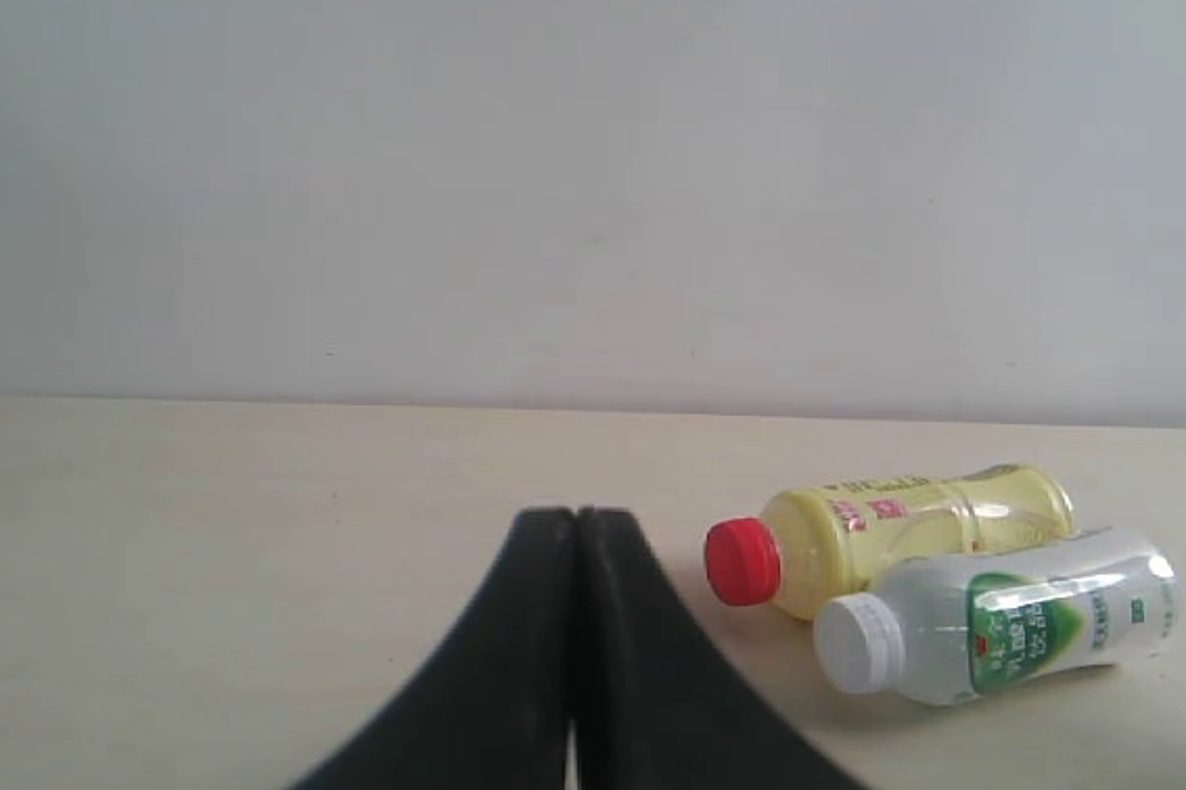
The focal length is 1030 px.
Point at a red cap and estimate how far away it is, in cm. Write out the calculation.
Location: (741, 561)
Edges: (742, 519), (742, 605)
Size in the image = 605 − 519 = 86 px
Actual size ≈ 4.0 cm
Depth = focal length × actual size ÷ size in the image = 1030 × 4.0 ÷ 86 = 47.9 cm
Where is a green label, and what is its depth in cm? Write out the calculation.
Location: (1021, 630)
Edges: (1023, 580), (1027, 676)
Size in the image = √((1027 − 1023)² + (676 − 580)²) = 96 px
Actual size ≈ 4.1 cm
Depth = focal length × actual size ÷ size in the image = 1030 × 4.1 ÷ 96 = 44.0 cm
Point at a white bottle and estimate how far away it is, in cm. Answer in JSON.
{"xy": [946, 630], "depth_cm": 43.6}
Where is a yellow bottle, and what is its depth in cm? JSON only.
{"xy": [816, 546], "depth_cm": 48.9}
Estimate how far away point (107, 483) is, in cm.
57.5
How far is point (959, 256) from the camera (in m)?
0.74
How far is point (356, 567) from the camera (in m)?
0.52
